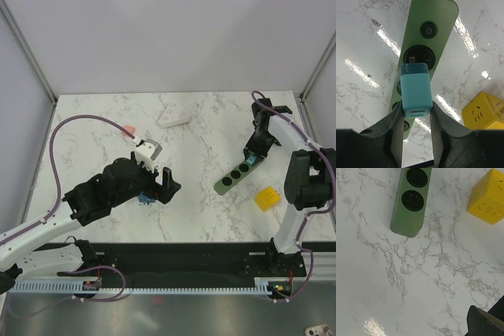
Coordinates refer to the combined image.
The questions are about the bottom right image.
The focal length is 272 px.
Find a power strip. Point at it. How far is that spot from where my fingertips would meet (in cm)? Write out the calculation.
Where the fingertips would meet: pixel (390, 315), depth ≈ 14.9 cm
Power strip: pixel (411, 183), depth ≈ 43.3 cm
Ahead = object depth - fingertip depth = 43.3 - 14.9 = 28.4 cm
Right of the fingertips ≈ 3.0 cm
Down from the fingertips ≈ -17.5 cm
Distance = √(ahead² + right² + down²) = √(28.4² + 3.0² + (-17.5)²) = 33.5 cm
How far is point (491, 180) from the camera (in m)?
0.444
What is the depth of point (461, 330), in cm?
42.6
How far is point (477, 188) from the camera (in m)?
0.478
